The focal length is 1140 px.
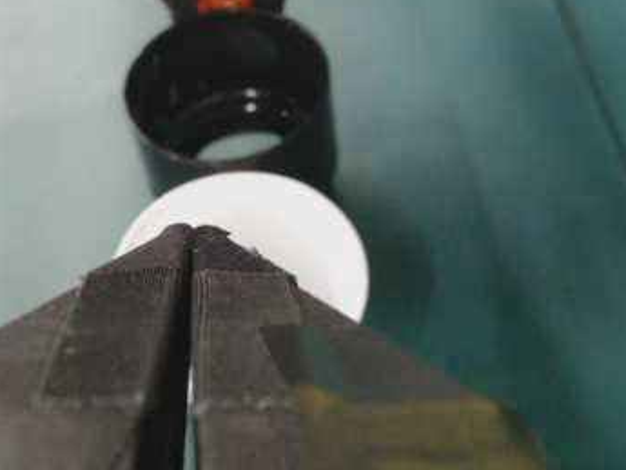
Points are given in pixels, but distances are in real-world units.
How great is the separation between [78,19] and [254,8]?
14.2cm

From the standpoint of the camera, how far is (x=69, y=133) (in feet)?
1.58

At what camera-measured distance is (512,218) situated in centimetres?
43.3

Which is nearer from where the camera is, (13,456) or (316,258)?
(13,456)

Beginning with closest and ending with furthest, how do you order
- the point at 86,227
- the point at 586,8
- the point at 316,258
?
1. the point at 316,258
2. the point at 86,227
3. the point at 586,8

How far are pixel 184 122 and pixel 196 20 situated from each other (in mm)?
45

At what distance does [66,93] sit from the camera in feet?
1.63

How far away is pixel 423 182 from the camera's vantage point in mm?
447

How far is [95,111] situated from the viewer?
48.8 centimetres

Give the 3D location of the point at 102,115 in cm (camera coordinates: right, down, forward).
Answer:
(-9.0, -5.1, 48.6)

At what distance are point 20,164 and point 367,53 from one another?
0.15 meters

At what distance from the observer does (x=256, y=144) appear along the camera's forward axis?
450 mm

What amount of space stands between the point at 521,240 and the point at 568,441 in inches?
3.24

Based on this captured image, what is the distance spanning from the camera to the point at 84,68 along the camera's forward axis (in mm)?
504

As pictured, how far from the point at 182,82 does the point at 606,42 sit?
180 millimetres

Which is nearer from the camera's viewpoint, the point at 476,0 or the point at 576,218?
the point at 576,218

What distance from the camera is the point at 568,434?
1.243 ft

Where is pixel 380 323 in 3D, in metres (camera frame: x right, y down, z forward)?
(0.024, 0.032, 0.410)

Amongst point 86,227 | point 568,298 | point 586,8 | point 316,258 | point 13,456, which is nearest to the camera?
point 13,456

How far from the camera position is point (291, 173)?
15.59 inches

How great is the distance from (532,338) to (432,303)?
0.04 m

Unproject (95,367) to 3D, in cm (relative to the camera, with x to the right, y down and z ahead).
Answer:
(-1.5, 0.9, 7.6)
